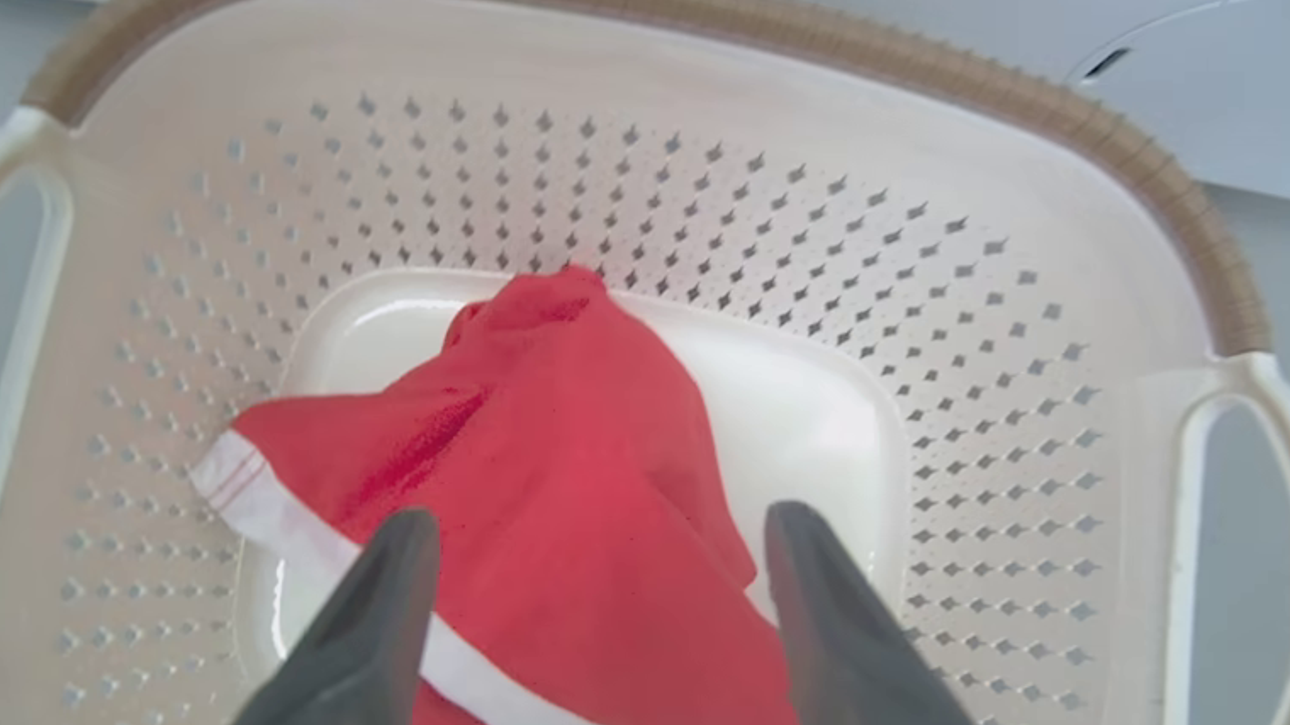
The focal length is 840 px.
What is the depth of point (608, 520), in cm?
27.5
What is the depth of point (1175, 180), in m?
0.211
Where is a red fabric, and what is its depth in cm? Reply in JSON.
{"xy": [542, 437], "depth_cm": 27.9}
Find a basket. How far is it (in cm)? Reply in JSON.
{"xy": [362, 118], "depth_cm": 24.6}
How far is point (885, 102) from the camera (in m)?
0.218
